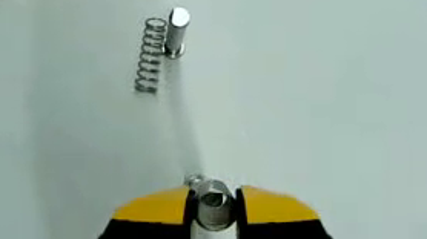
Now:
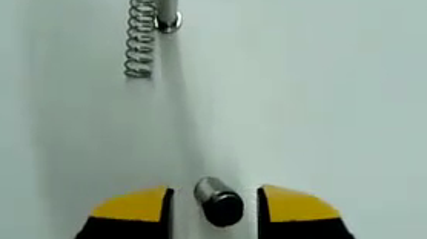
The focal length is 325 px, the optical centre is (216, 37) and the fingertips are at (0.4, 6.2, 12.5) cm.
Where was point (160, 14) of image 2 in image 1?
[168, 43]
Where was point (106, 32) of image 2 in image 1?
[120, 53]
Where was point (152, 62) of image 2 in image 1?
[158, 81]
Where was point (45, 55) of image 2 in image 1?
[67, 67]
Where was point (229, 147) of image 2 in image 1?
[218, 156]
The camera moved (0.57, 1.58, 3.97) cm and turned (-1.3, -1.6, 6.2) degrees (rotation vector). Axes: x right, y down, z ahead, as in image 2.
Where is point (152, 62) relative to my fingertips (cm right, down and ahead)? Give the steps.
In image 1: (158, 81)
Lens distortion: small
With the camera's turn undone = (158, 81) rotated by (1.3, 1.6, -6.2) degrees = (172, 79)
Disparity in x = 172 − 152 = 20 px
Pixels from centre = 172 − 216 = -44 px
Depth = (focal length × move right − pixels from centre × move ahead) ÷ disparity = (325 × 0.57 − (-44) × 3.97) ÷ 20 = (185.25 − (-174.68)) ÷ 20 = 359.93 ÷ 20 = 18.0 cm
Right of the camera = (x − centre x) × depth ÷ focal length = (152 − 216) × 18.0 ÷ 325 = -3.5 cm
Down from the camera = (y − centre y) × depth ÷ focal length = (62 − 37) × 18.0 ÷ 325 = 1.4 cm
From the fingertips = (right, down, depth) − fingertips = (-3.5, 1.4, 18.0) − (0.4, 6.2, 12.5) = (-3.9, -4.8, 5.5) cm
Would closing now pinch that exact spot? no
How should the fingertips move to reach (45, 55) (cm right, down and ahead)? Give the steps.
In image 1: (67, 67)
Lens distortion: too large to triangulate
Depth by eye ≈ 17.2 cm
Right of the camera ≈ -10.0 cm
Down from the camera ≈ 1.1 cm
From the fingertips = (right, down, depth) − fingertips = (-10.0, 1.1, 17.2) − (0.4, 6.2, 12.5) = (-10.4, -5.1, 4.7) cm
Would closing now pinch that exact spot? no
